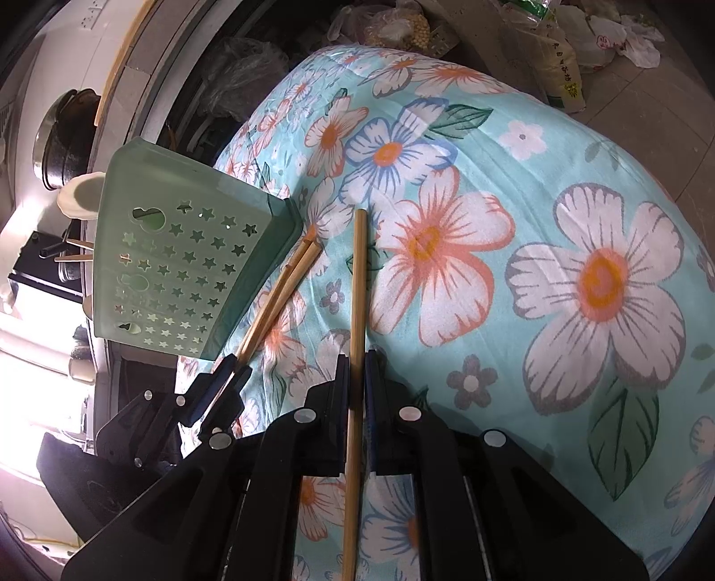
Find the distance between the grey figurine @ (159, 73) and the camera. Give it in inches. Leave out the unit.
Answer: not visible
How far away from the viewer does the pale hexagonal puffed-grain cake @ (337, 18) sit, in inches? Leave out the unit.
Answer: not in the image
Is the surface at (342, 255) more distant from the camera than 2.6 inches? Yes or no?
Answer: yes
